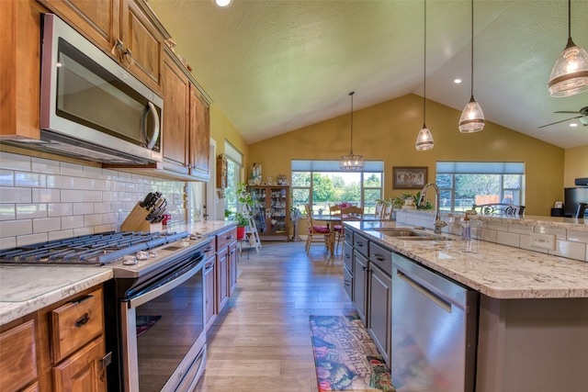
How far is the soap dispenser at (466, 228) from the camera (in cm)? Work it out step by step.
Edge pixels: (466, 213), (466, 239)
Real size ≈ 18.3 cm
Size in pixels = 239 − 213 = 26 px
Focal length ≈ 240 px
Distance from the camera = focal length × real size ÷ size in pixels = 240 × 18.3 ÷ 26 = 168.9 cm
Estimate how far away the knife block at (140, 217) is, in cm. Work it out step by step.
Edge pixels: (119, 226), (162, 226)
Real size ≈ 31.0 cm
Size in pixels = 162 − 119 = 43 px
Distance from the camera = focal length × real size ÷ size in pixels = 240 × 31.0 ÷ 43 = 173.0 cm
